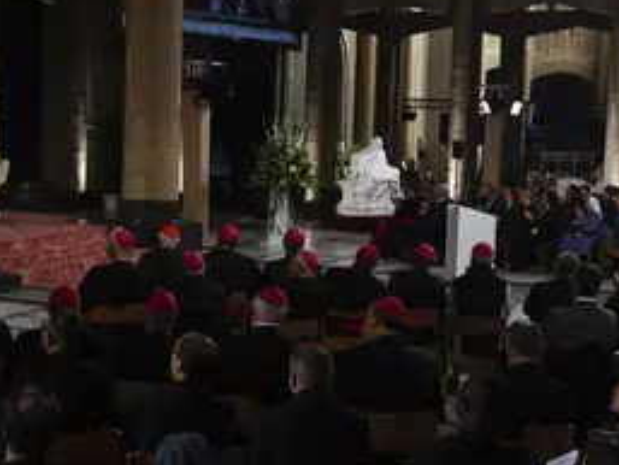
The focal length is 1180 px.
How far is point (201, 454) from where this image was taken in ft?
10.3

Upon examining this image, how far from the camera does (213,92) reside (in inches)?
728

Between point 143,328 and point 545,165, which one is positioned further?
point 545,165

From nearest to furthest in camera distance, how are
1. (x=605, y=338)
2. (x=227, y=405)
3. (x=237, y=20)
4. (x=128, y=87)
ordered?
(x=227, y=405) → (x=605, y=338) → (x=128, y=87) → (x=237, y=20)

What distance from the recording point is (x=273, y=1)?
83.6 ft

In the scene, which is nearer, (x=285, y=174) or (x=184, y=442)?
(x=184, y=442)

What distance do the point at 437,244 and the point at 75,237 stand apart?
209 inches

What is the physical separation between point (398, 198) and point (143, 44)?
5.88 metres

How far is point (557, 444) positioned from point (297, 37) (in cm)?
2189

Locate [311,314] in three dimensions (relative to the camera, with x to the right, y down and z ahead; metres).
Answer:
(0.02, 0.59, 8.56)

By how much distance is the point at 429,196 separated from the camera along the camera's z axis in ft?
65.4

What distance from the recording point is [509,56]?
2901 cm

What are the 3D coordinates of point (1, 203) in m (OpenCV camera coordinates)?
(-5.79, -0.55, 22.41)

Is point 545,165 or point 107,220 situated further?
point 545,165

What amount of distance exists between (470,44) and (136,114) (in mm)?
11339

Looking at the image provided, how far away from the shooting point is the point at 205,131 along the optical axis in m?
18.8

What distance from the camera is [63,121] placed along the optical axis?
24.8 metres

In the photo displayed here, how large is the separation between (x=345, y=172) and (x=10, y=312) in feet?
35.7

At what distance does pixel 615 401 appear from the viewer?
17.5ft

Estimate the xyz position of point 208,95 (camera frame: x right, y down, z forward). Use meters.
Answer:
(-1.58, -2.15, 18.54)

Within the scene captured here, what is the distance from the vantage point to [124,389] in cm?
625

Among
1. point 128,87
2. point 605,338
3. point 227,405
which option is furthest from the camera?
point 128,87

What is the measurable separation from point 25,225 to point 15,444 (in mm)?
13368
